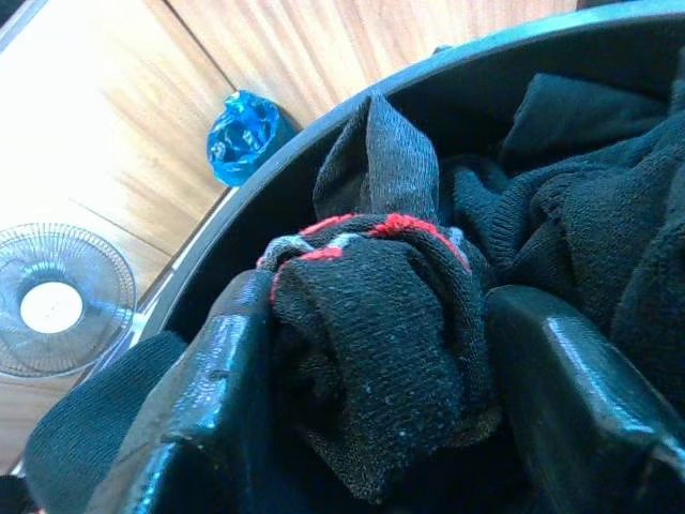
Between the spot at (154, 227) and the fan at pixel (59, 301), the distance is 35.4 centimeters.
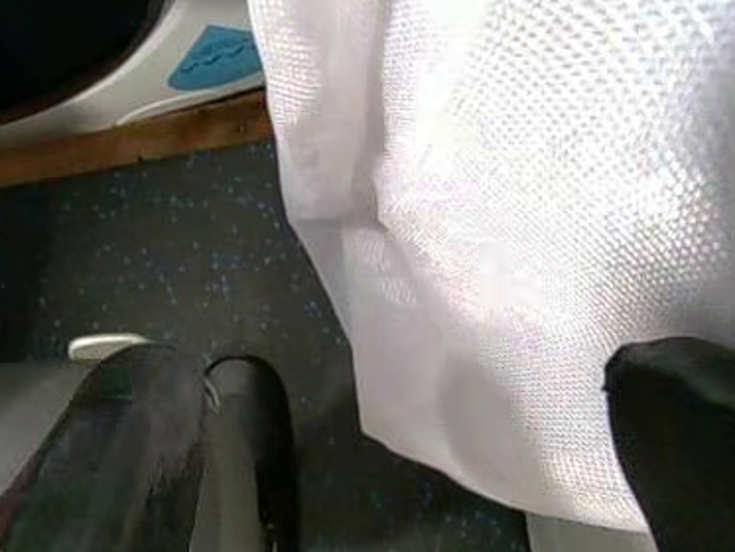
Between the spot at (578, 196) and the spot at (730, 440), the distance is 4.2 centimeters.
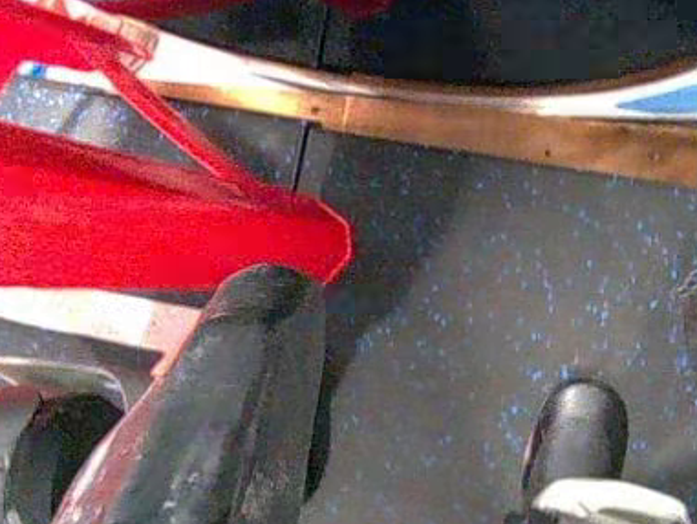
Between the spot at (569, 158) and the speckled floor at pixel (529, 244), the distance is 10.1 centimeters.
